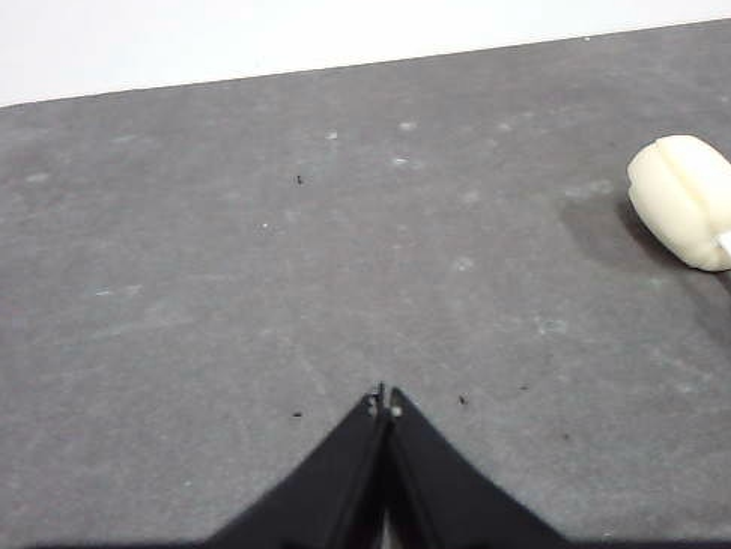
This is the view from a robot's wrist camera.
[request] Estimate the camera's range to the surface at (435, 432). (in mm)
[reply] around 109mm
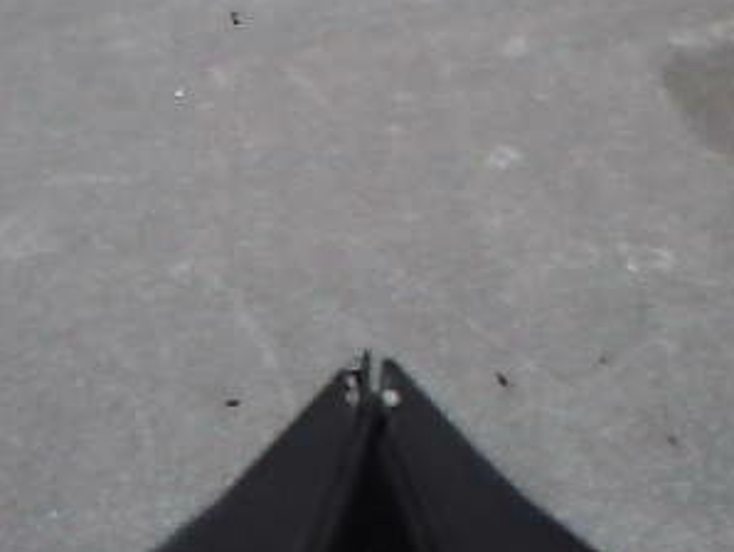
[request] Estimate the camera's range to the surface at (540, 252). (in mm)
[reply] around 343mm
